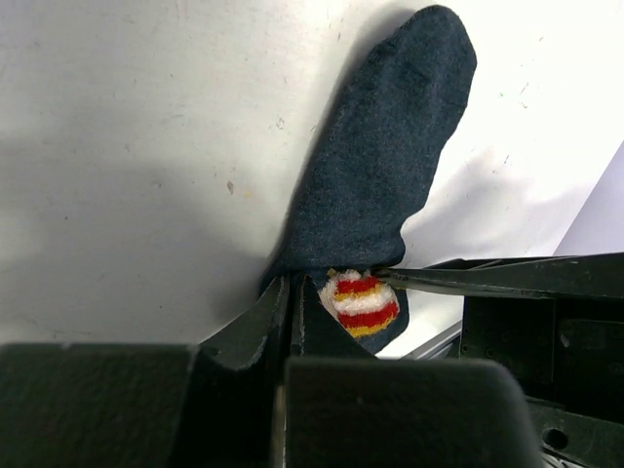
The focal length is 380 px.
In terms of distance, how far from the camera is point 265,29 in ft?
0.318

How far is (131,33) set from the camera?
77mm

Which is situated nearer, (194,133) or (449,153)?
(194,133)

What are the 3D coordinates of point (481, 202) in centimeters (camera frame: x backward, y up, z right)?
(-27.2, 2.4, 12.2)

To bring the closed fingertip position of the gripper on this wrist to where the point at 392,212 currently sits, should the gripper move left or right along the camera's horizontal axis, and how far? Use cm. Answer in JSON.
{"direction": "right", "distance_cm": 4.2}

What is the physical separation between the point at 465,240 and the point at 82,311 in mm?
262

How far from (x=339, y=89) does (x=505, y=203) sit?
244mm

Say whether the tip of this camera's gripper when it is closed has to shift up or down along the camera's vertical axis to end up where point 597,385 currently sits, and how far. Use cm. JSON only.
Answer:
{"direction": "down", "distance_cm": 4.6}

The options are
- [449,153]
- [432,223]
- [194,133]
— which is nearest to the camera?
[194,133]

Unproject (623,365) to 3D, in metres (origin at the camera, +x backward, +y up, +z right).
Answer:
(-0.157, -0.053, 0.130)

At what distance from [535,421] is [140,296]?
0.519 ft

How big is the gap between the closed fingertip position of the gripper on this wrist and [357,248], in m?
0.034

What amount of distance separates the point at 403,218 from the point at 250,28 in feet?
0.369

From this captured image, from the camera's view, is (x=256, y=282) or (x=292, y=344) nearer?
(x=292, y=344)

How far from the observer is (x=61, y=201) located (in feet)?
0.277

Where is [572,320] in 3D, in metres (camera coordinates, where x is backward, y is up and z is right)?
(-0.172, -0.038, 0.120)

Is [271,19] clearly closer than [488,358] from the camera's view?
Yes

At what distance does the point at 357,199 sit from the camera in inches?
5.96

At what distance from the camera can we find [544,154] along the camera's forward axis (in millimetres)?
320

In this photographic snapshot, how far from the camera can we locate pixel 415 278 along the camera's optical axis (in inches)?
6.86

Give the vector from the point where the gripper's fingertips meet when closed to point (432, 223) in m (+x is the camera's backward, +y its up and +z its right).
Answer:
(-0.082, 0.025, 0.080)

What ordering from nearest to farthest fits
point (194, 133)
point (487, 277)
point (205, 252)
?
1. point (194, 133)
2. point (205, 252)
3. point (487, 277)

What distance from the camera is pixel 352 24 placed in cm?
11.5

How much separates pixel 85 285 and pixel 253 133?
0.200ft

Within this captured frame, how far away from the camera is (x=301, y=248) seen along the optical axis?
0.475 ft

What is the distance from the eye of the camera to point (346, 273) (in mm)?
166

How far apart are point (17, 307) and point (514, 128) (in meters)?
0.270
